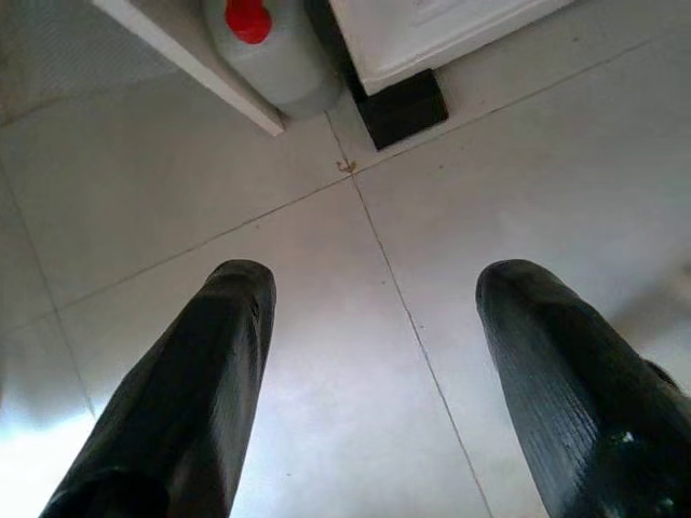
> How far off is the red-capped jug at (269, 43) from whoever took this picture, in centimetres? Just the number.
46.1
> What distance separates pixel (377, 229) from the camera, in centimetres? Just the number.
67.5
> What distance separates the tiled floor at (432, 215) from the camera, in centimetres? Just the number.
66.0
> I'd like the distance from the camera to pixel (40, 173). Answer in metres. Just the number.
0.841
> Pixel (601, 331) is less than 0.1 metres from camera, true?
yes
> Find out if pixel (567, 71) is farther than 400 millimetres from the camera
yes
